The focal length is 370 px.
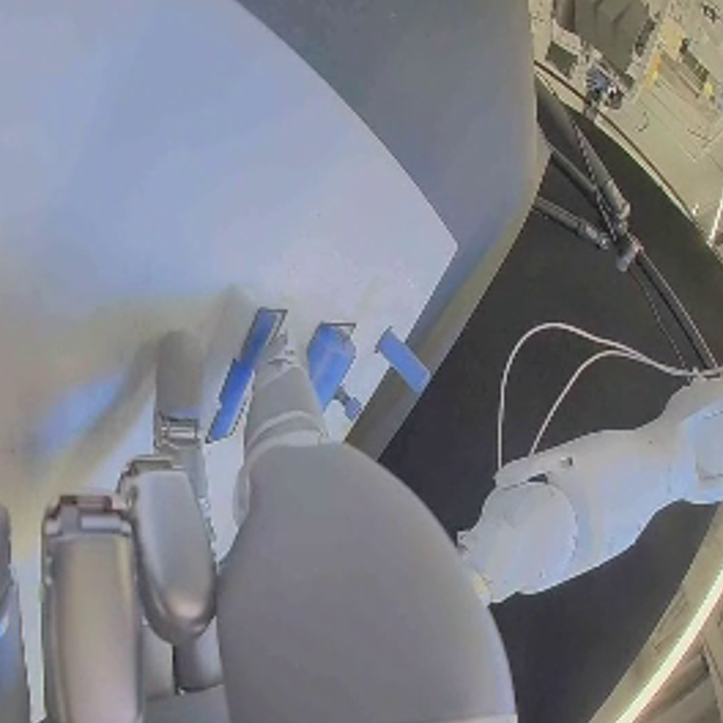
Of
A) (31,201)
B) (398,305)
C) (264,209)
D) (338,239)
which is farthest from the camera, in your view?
(398,305)

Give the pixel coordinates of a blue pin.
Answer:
[242,376]

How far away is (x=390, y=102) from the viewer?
0.496 feet

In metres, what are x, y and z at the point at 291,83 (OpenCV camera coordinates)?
(-0.016, -0.067, 0.102)

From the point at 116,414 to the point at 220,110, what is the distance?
0.083m

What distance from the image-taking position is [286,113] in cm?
10.6

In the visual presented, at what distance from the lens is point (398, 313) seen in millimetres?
301

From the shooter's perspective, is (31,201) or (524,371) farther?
(524,371)

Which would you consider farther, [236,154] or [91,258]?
[236,154]

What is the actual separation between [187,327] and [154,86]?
0.212 ft

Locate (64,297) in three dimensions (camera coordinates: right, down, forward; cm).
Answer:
(-6.9, -1.6, 7.0)

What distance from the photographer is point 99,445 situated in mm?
103

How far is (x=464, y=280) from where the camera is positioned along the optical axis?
484 mm

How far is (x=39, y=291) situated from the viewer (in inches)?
2.48

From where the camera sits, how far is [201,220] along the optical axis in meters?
0.099

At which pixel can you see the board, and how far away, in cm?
(80, 143), 5.9 cm

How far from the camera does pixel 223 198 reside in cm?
10.2

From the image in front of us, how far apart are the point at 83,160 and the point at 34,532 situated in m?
0.106
